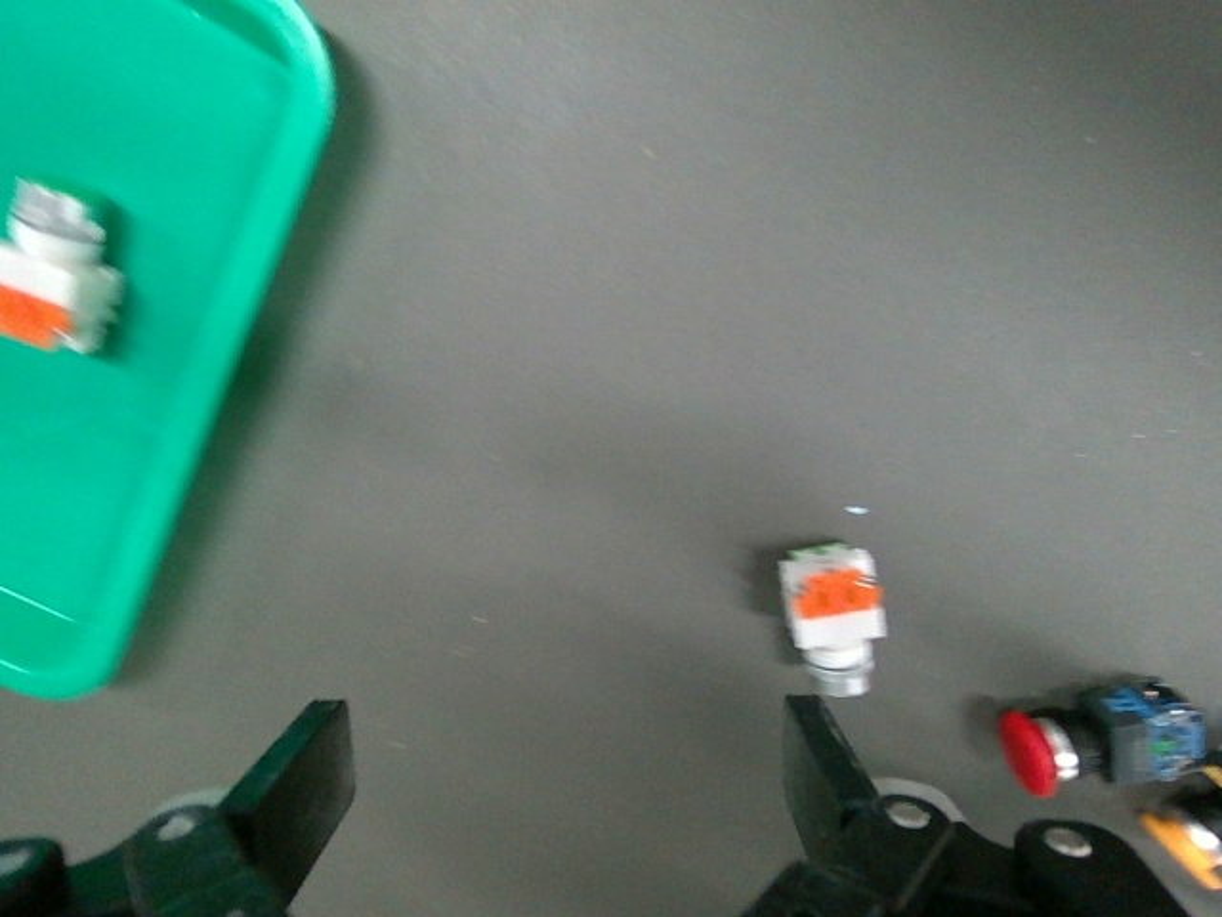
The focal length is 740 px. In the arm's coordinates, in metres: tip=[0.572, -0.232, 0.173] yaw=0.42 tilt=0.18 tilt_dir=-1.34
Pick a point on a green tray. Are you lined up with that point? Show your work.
Green tray: at (184, 109)
Going straight down, the gripper lands at: (607, 500)
Error right in the image ≈ -0.165 m
Error up in the image ≈ 0.166 m
Image right, in the arm's axes = (cos(yaw), sin(yaw)) = (cos(0.42), sin(0.42)) = (0.913, 0.408)
Image up, in the arm's axes = (-sin(yaw), cos(yaw)) = (-0.408, 0.913)
Move = error right × image right + error up × image up = -0.165 × (0.913, 0.408) + 0.166 × (-0.408, 0.913) = (-0.218, 0.084) m
Goal = tip + move = (0.572, -0.232) + (-0.218, 0.084) = (0.354, -0.148) m
Distance to move = √((-0.218)² + 0.084²) = 0.234 m
Lined up (within 0.02 m)? 0.234 ≥ 0.02, so no
